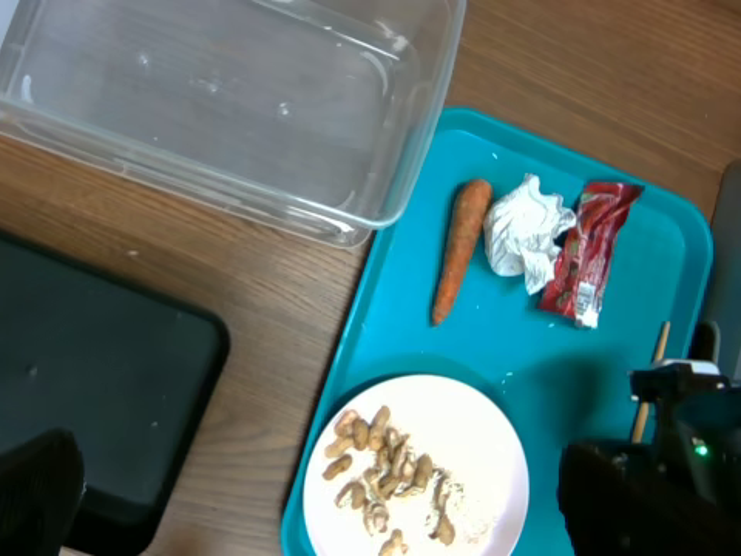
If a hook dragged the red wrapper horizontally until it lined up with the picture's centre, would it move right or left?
left
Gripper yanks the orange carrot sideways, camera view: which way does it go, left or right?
left
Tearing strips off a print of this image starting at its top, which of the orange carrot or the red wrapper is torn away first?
the orange carrot
